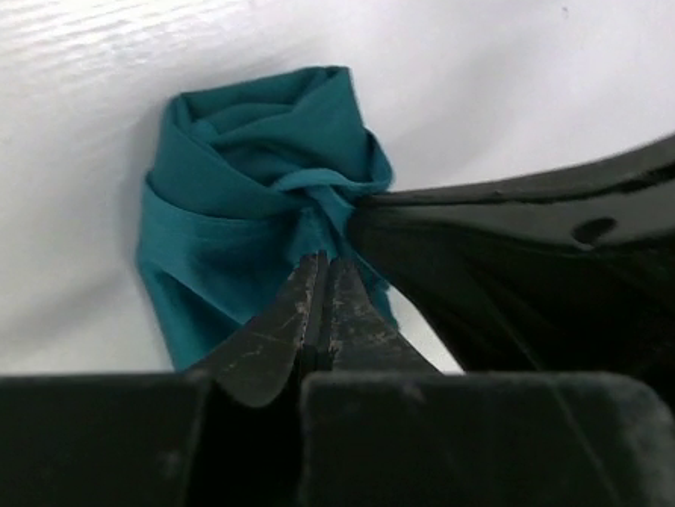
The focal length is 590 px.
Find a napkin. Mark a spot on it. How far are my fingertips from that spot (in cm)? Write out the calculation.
Where the fingertips would meet: pixel (329, 268), depth ≈ 14.9 cm
Napkin: pixel (241, 209), depth ≈ 16.9 cm
Ahead = object depth - fingertip depth = 16.9 - 14.9 = 2.0 cm
Right of the fingertips ≈ -2.6 cm
Down from the fingertips ≈ -1.5 cm
Total distance = √(ahead² + right² + down²) = √(2.0² + (-2.6)² + (-1.5)²) = 3.6 cm
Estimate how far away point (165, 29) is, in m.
0.183
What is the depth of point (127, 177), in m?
0.182
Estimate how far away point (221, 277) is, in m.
0.176
